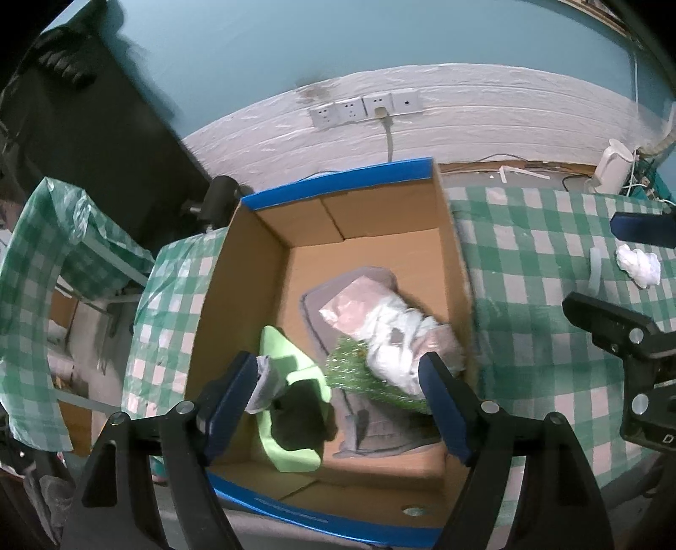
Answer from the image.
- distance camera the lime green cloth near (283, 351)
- The camera is separated from the lime green cloth near (283, 351) by 294 millimetres.
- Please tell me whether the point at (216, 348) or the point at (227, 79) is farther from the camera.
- For the point at (216, 348) versus the point at (227, 79), the deeper object is the point at (227, 79).
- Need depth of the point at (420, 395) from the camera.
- Seen from the camera, the point at (420, 395) lies at a depth of 159 millimetres.
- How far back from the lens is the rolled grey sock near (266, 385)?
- The scene depth at the rolled grey sock near (266, 385) is 239 millimetres.
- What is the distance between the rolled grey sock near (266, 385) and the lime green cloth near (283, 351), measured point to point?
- The distance from the rolled grey sock near (266, 385) to the lime green cloth near (283, 351) is 59 millimetres.
